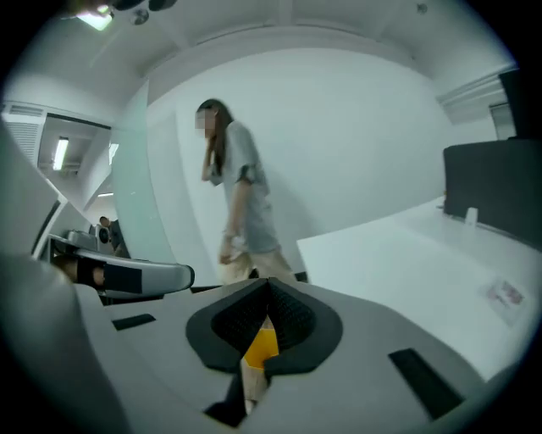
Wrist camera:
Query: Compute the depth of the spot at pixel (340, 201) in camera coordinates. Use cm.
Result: It's 109.3 centimeters away.
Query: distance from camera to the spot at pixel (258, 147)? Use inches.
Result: The camera is 41.1 inches from the spot at pixel (258, 147).
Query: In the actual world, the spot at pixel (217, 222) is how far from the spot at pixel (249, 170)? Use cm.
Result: I'd say 86.5 centimeters.
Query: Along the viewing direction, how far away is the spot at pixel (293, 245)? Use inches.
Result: Roughly 46.7 inches.
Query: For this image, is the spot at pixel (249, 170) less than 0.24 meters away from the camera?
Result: no
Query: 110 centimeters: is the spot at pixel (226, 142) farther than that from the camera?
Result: no
